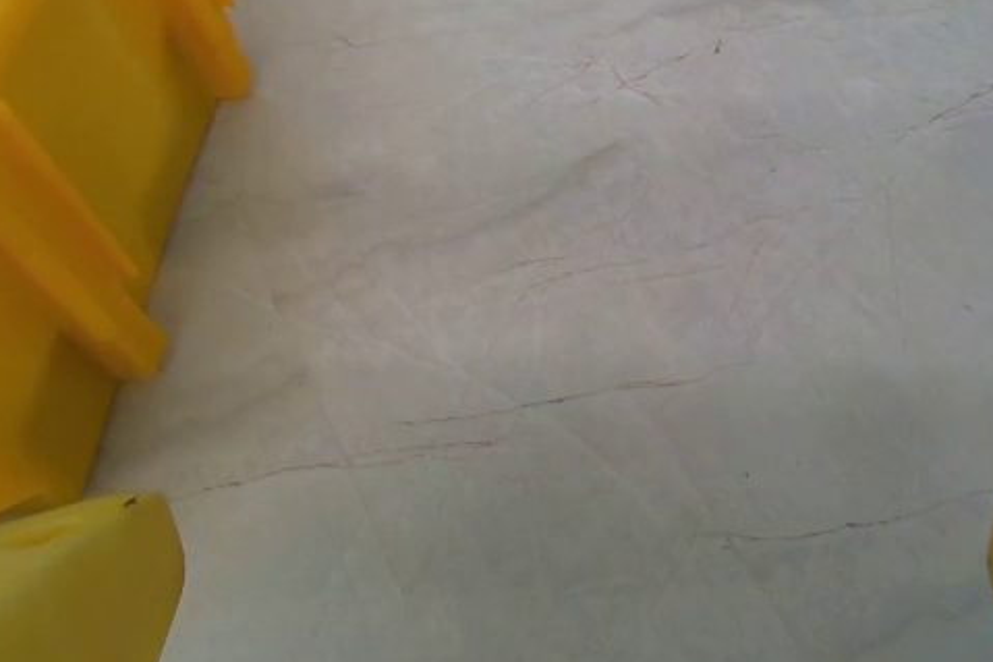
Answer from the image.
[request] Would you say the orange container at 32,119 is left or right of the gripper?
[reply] left
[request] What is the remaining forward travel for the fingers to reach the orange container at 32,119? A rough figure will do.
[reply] 7 centimetres
